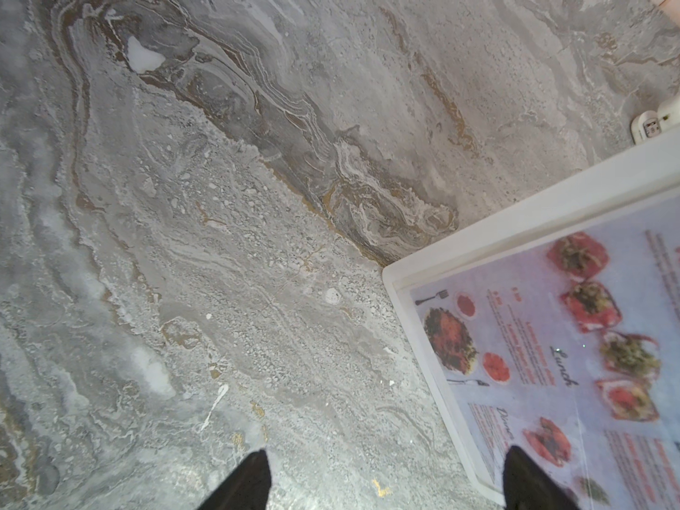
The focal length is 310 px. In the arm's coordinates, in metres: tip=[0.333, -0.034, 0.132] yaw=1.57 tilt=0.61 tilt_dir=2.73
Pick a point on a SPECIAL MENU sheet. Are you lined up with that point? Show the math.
SPECIAL MENU sheet: pixel (647, 348)
Going straight down, the gripper lands at: (338, 380)
Offset right in the image ≈ 0.082 m
Offset up in the image ≈ 0.031 m
Image right, in the arm's axes = (cos(yaw), sin(yaw)) = (cos(1.57), sin(1.57)) = (0.001, 1.000)
Image up, in the arm's axes = (-sin(yaw), cos(yaw)) = (-1.000, 0.001)
Move = offset right × image right + offset up × image up = 0.082 × (0.001, 1.000) + 0.031 × (-1.000, 0.001) = (-0.031, 0.082) m
Goal = tip + move = (0.333, -0.034) + (-0.031, 0.082) = (0.302, 0.048) m
Distance to move = √((-0.031)² + 0.082²) = 0.088 m
Lined up (within 0.02 m)? 0.088 ≥ 0.02, so no
